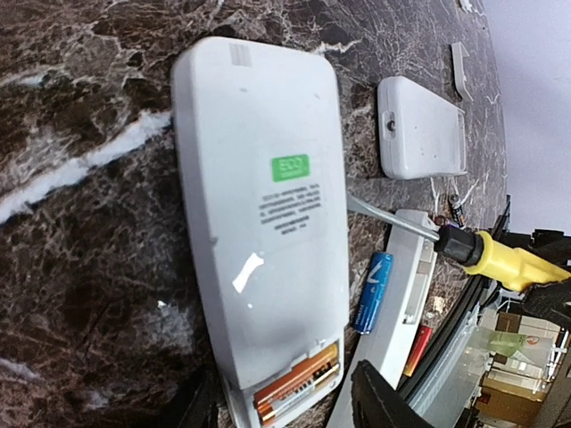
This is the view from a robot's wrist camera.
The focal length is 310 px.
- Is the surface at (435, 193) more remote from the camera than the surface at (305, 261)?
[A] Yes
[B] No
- A
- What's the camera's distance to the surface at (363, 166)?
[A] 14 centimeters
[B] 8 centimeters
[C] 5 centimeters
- A
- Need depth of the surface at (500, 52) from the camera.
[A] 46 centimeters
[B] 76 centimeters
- A
